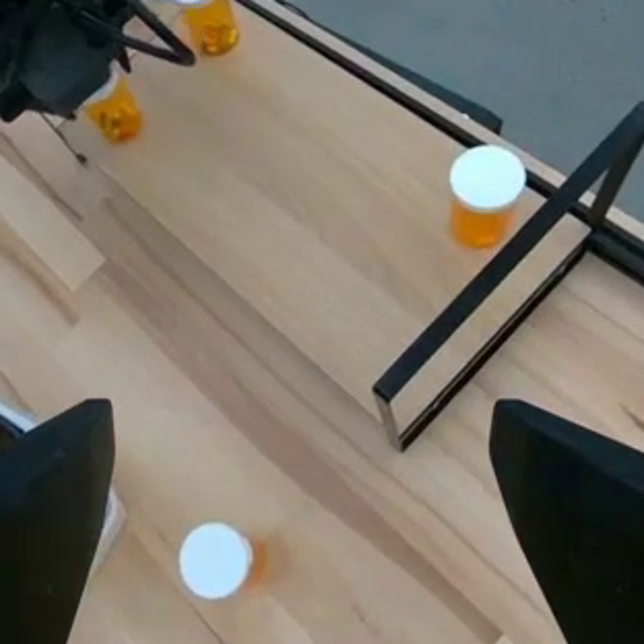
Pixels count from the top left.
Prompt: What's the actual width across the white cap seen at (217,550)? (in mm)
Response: ~45 millimeters

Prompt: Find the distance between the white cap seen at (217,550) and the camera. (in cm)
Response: ~42.3 centimeters

